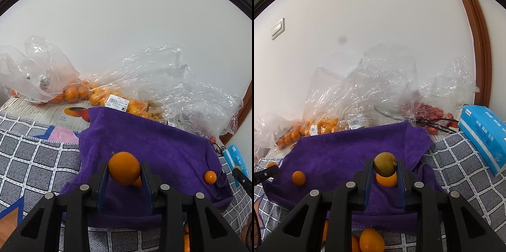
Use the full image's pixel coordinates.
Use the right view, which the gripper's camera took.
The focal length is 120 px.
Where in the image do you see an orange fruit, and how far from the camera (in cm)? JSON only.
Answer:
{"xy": [386, 179], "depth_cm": 16.8}

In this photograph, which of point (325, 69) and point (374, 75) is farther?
point (325, 69)

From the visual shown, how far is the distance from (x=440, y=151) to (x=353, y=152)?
19.0 cm

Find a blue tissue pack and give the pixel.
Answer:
(491, 136)

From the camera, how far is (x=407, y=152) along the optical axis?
21.7cm

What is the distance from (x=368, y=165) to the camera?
101mm

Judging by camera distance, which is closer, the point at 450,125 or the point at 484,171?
the point at 484,171

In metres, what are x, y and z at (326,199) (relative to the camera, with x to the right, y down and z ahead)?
(-0.036, 0.047, 0.061)

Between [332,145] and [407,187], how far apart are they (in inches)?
10.51

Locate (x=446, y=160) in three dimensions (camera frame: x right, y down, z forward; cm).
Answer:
(12.6, 6.4, 19.4)

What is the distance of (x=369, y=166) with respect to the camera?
0.325ft

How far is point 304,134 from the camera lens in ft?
1.318

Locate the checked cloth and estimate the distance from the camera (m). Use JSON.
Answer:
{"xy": [479, 190], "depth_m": 0.115}

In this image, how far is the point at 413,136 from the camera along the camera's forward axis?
0.755ft

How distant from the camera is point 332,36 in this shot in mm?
299

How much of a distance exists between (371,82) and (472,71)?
1.361 ft

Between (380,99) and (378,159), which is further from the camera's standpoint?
(380,99)

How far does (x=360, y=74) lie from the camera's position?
10.25 inches

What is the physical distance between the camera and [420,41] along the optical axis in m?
0.309
